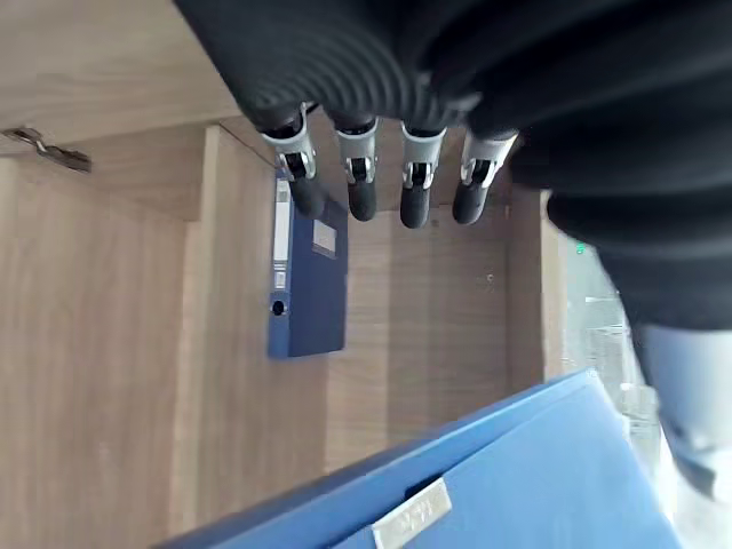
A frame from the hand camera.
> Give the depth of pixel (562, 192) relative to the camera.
Somewhere near 8.9 cm.
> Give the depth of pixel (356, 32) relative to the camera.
Somewhere near 7.5 cm.
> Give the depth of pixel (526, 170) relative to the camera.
Somewhere near 9.0 cm.
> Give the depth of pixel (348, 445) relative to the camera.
Somewhere near 55.6 cm.
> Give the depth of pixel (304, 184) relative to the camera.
Somewhere near 17.1 cm.
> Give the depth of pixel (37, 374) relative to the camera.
Somewhere near 39.1 cm.
